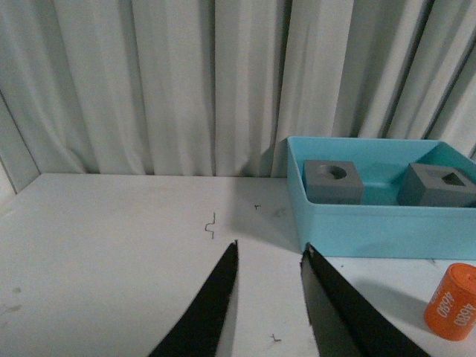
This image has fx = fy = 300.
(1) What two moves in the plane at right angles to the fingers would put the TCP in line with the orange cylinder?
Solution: 0.231m to the right and 0.224m down.
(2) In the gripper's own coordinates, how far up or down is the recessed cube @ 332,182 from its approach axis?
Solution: 0.172m down.
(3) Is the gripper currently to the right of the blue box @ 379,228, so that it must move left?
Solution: No.
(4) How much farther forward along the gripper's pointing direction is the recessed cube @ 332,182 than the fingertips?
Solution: 0.341m.
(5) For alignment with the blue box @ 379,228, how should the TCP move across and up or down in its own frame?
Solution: 0.193m to the right and 0.197m down.
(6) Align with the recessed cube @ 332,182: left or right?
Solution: Right.
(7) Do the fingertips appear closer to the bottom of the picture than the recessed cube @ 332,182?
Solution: Yes.
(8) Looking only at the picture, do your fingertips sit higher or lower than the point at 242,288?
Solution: Higher.
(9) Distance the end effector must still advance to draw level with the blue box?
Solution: 0.253m.
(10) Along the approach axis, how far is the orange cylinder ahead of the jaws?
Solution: 0.137m.
